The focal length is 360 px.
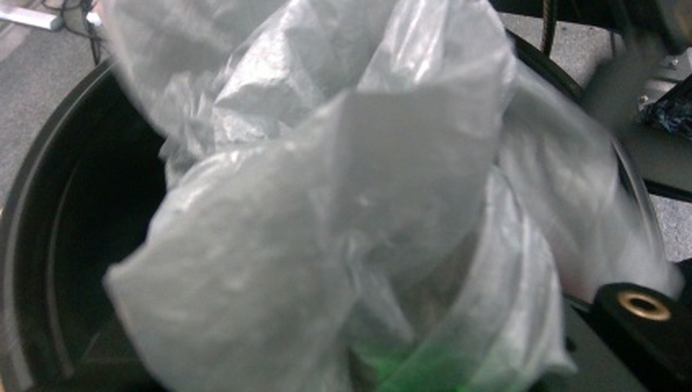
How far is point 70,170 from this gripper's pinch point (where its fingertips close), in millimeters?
132

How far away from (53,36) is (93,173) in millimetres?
1840

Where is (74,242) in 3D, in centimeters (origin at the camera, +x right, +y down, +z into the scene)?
(-10.9, 1.9, 14.1)

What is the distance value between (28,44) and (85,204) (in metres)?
1.858

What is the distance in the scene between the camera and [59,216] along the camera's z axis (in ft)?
0.458

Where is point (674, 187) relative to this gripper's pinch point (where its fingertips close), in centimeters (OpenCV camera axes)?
(37.3, -0.6, 29.6)

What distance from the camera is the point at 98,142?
16.4cm

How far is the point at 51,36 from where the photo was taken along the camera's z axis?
1473mm

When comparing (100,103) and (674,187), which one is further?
(674,187)

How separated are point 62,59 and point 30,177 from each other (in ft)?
5.649

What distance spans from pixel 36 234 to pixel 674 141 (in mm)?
602

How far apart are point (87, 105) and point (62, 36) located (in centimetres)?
180.8

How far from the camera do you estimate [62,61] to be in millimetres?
1406

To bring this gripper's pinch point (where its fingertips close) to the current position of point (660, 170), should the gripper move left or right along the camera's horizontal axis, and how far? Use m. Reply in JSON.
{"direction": "right", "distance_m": 0.361}

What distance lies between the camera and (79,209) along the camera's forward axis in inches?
5.91

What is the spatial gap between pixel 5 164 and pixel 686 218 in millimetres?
2237

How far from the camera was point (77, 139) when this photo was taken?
0.157m

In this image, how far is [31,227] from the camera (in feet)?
0.412

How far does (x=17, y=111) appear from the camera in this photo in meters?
1.278

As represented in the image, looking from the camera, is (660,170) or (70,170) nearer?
(70,170)

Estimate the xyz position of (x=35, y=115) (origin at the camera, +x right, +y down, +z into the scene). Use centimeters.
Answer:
(-112.6, -29.4, 127.3)

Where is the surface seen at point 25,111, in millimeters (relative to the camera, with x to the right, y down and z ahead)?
(-1167, -307, 1279)

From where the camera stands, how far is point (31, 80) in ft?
4.431
